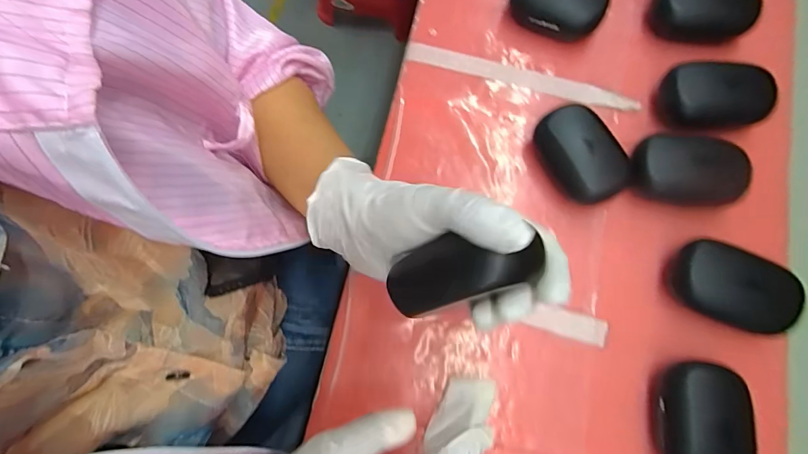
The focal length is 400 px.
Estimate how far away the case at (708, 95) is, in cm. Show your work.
Endpoints: (653, 97), (777, 97)
Physical size ≈ 10.4 cm
Size in pixels = 777 − 653 = 124 px
Depth = focal length × physical size ÷ size in pixels = 400 × 10.4 ÷ 124 = 33.5 cm
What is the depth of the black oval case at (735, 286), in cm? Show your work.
Endpoints: (669, 261), (800, 315)
Physical size ≈ 10.6 cm
Size in pixels = √((800 − 669)² + (315 − 261)²) = 142 px
Depth = focal length × physical size ÷ size in pixels = 400 × 10.6 ÷ 142 = 29.9 cm
